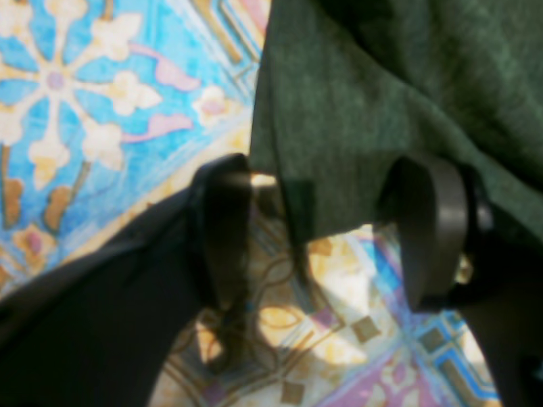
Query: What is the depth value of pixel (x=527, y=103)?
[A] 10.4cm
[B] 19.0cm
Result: [A] 10.4cm
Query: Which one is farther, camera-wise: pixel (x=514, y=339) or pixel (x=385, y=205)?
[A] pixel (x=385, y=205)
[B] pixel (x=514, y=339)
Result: [A] pixel (x=385, y=205)
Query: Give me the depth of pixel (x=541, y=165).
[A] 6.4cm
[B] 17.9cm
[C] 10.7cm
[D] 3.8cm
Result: [C] 10.7cm
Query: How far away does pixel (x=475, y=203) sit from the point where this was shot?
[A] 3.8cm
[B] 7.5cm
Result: [B] 7.5cm
